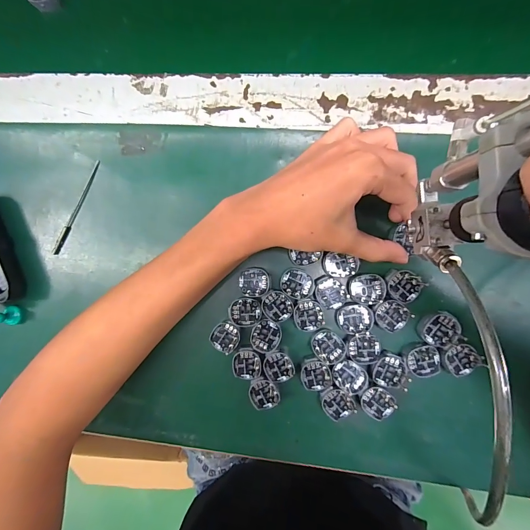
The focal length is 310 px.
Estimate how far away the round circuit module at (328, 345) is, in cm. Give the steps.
Opposite edges: (328, 329), (328, 364)
Real span across the line of sight ≈ 3.0 cm
Span in the image = 364 − 329 = 35 px
Depth = focal length × real span ÷ span in the image = 310 × 3.0 ÷ 35 = 26.6 cm
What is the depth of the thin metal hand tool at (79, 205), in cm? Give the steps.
Opposite edges: (99, 160), (54, 255)
Real span across the line of sight ≈ 10.0 cm
Span in the image = √((99 − 54)² + (255 − 160)²) = 105 px
Depth = focal length × real span ÷ span in the image = 310 × 10.0 ÷ 105 = 29.5 cm
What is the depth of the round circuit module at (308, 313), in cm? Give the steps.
Opposite edges: (308, 299), (308, 332)
Real span across the line of sight ≈ 2.8 cm
Span in the image = 332 − 299 = 33 px
Depth = focal length × real span ÷ span in the image = 310 × 2.8 ÷ 33 = 26.3 cm
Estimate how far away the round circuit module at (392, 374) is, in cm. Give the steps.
Opposite edges: (388, 352), (388, 389)
Real span across the line of sight ≈ 3.1 cm
Span in the image = 389 − 352 = 37 px
Depth = focal length × real span ÷ span in the image = 310 × 3.1 ÷ 37 = 26.0 cm
